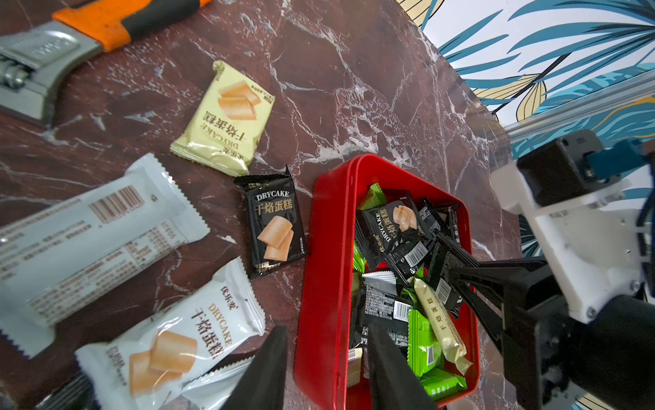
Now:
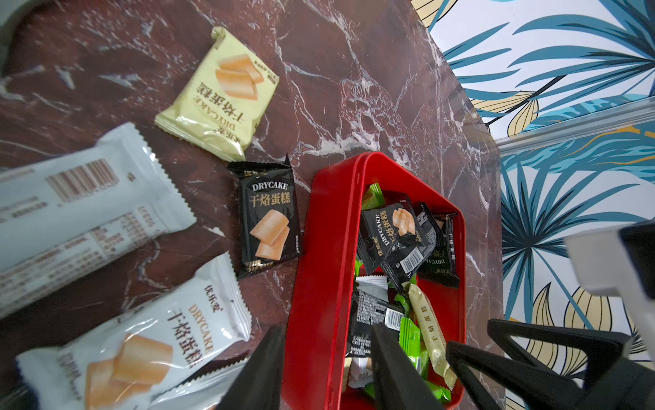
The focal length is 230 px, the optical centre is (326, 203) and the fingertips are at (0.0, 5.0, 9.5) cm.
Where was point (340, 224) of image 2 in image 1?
[339, 224]
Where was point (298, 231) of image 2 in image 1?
[302, 234]
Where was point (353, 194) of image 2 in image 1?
[348, 196]
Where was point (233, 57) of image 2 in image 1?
[232, 85]
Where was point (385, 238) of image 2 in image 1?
[386, 234]
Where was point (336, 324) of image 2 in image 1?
[339, 320]
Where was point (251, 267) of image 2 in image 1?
[261, 268]
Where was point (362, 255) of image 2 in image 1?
[364, 252]
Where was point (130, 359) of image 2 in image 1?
[163, 351]
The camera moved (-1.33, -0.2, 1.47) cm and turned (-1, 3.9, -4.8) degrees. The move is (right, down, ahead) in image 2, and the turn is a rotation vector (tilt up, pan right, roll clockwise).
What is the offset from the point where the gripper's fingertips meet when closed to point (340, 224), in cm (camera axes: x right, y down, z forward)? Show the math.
Match in image 1: (339, 224)
Lens distortion: small
With the camera's turn undone = (339, 224) rotated by (1, -3.9, 4.8) degrees = (322, 220)
Shift in x = 322 - 340 = -18 px
Pixels from centre = 322 - 326 = -4 px
Depth = (focal length × move right - pixels from centre × move ahead) / shift = (230 × (-1.33) - (-4) × 1.47) / (-18) = (-305.9 - (-5.88)) / (-18) = -300.02 / (-18) = 16.7 cm
Right of the camera = (x - centre x) × depth / focal length = (340 - 326) × 16.7 / 230 = 1.0 cm
Down from the camera = (y - centre y) × depth / focal length = (224 - 203) × 16.7 / 230 = 1.5 cm
From the fingertips = (right, down, depth) - fingertips = (1.0, 1.5, 16.7) - (0.0, 5.0, 9.5) = (1.0, -3.5, 7.2) cm
Would the fingertips close on that exact spot? no
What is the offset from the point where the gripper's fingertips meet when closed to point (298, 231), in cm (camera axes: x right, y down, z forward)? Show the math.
Match in image 1: (302, 234)
Lens distortion: small
With the camera's turn undone = (302, 234) rotated by (1, -3.9, 4.8) degrees = (284, 227)
Shift in x = 284 - 298 = -14 px
Pixels from centre = 284 - 326 = -42 px
Depth = (focal length × move right - pixels from centre × move ahead) / shift = (230 × (-1.33) - (-42) × 1.47) / (-14) = (-305.9 - (-61.74)) / (-14) = -244.16 / (-14) = 17.4 cm
Right of the camera = (x - centre x) × depth / focal length = (298 - 326) × 17.4 / 230 = -2.1 cm
Down from the camera = (y - centre y) × depth / focal length = (231 - 203) × 17.4 / 230 = 2.1 cm
From the fingertips = (right, down, depth) - fingertips = (-2.1, 2.1, 17.4) - (0.0, 5.0, 9.5) = (-2.1, -2.9, 7.9) cm
Would the fingertips close on that exact spot? no
